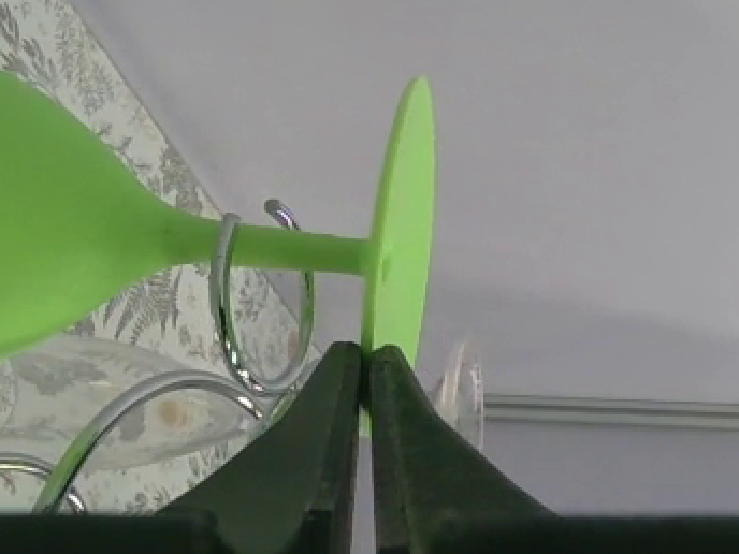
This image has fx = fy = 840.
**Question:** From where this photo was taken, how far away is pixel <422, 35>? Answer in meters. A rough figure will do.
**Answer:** Its depth is about 0.52 meters.

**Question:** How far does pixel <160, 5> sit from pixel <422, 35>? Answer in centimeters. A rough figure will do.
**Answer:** The distance is about 17 centimeters.

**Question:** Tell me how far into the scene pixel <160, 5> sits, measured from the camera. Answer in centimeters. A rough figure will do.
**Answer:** 52 centimeters or so.

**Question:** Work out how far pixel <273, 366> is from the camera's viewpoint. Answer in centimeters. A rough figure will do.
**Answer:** I'd say 86 centimeters.

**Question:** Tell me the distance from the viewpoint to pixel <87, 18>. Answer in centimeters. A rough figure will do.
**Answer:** About 53 centimeters.

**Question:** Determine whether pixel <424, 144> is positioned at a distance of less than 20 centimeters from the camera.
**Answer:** Yes.

